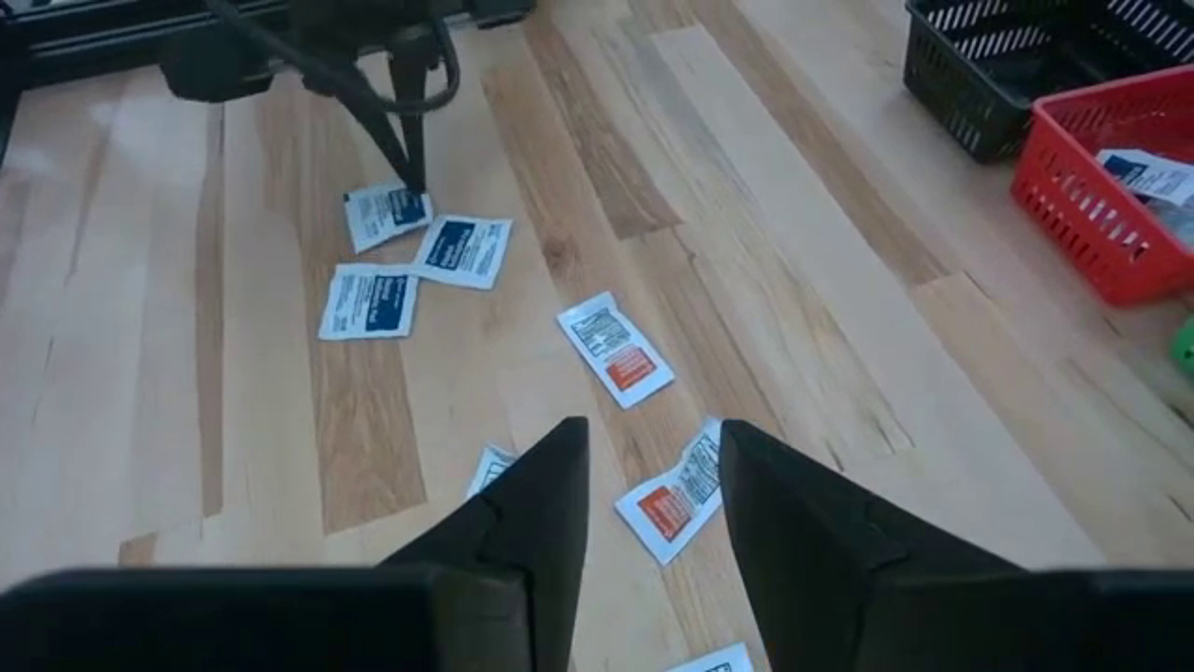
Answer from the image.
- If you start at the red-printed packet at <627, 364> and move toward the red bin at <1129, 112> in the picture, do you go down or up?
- Up
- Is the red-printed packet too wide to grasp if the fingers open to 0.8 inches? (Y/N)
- Y
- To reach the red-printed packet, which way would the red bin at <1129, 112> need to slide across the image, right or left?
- Left
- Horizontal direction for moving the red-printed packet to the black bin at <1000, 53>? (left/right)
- Right
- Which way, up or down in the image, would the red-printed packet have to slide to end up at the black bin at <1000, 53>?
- Up
